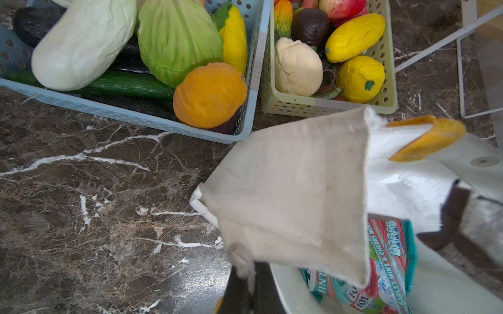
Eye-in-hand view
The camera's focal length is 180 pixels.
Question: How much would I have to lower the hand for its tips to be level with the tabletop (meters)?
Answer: approx. 0.194m

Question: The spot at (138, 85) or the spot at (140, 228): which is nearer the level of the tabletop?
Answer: the spot at (140, 228)

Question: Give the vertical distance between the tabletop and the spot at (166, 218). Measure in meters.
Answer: approx. 0.000m

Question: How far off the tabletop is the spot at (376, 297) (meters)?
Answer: approx. 0.098m

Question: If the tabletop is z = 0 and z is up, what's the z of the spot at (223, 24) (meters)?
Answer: approx. 0.056m

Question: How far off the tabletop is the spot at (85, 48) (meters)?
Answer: approx. 0.101m

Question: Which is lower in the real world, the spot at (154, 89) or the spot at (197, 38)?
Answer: the spot at (154, 89)

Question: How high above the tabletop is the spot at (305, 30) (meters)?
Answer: approx. 0.062m

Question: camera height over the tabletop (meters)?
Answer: approx. 0.292m

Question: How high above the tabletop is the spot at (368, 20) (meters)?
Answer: approx. 0.093m

